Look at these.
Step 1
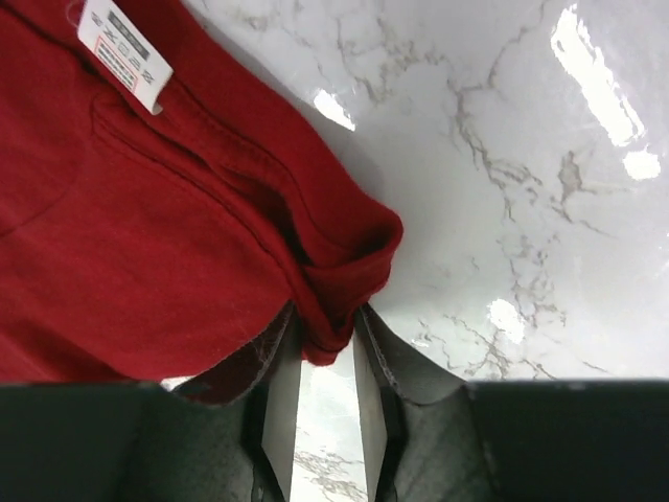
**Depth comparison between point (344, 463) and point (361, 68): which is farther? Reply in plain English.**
That would be point (344, 463).

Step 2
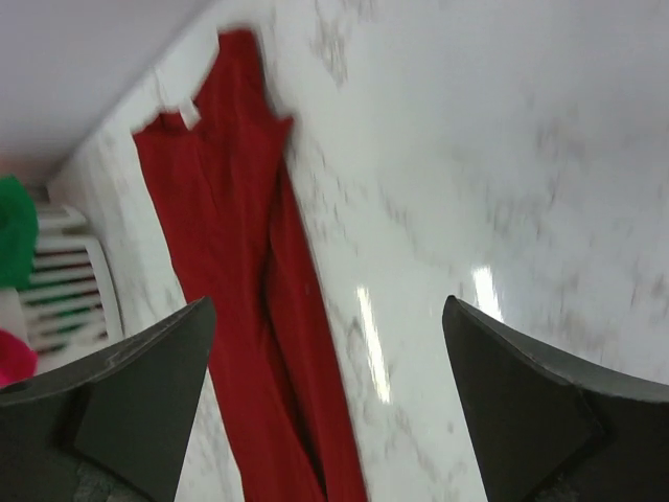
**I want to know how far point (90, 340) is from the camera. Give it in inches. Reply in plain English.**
23.1 inches or so.

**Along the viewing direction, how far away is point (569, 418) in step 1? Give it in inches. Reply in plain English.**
About 1.3 inches from the camera.

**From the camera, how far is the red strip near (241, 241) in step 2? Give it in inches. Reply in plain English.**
About 14.6 inches.

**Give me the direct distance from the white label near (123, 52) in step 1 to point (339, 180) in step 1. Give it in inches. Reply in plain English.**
They're about 2.5 inches apart.

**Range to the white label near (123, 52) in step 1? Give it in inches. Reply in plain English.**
Its depth is about 4.0 inches.

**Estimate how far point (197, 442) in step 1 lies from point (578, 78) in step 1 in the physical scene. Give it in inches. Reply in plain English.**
Just about 4.0 inches.

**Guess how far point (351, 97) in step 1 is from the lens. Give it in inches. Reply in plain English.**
That's 4.1 inches.

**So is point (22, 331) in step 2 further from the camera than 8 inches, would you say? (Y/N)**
Y

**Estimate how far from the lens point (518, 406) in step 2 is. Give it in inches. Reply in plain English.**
It's roughly 3.6 inches from the lens.

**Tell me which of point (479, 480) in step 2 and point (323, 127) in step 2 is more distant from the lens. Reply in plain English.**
My answer is point (323, 127) in step 2.

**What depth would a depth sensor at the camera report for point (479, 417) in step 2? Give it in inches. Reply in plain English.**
I'd say 4.6 inches.

